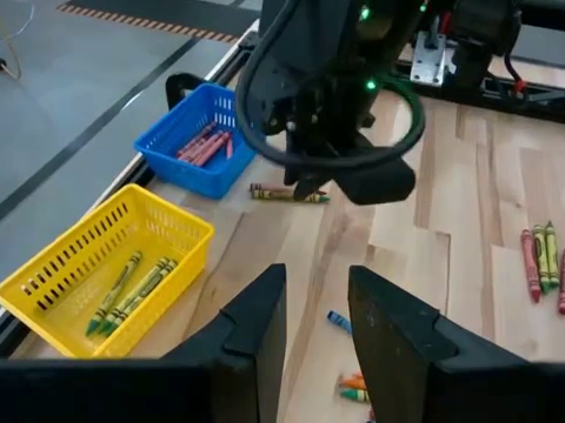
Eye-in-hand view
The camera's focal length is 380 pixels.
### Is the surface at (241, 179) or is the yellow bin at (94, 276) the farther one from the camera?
surface at (241, 179)

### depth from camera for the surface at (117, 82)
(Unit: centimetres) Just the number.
219.0

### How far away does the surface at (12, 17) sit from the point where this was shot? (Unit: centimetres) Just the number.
272.3

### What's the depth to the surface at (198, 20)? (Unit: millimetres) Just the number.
2743

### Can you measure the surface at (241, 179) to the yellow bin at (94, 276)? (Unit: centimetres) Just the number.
19.9

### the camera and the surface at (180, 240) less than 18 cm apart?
Nope.

